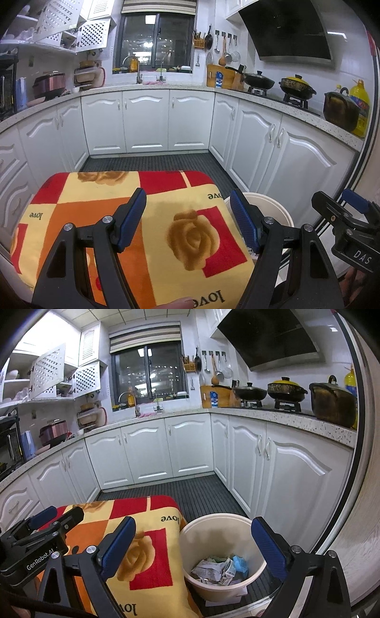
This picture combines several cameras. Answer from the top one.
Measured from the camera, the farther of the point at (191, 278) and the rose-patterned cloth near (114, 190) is the rose-patterned cloth near (114, 190).
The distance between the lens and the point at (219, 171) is 55 inches.
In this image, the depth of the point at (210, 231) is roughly 11 inches.
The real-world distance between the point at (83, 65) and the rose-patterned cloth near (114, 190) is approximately 71 inches.
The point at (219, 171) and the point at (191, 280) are 50 inches apart.
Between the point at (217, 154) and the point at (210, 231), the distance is 48 inches.
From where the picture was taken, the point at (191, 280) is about 7 inches away.
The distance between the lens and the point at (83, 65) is 46 inches.
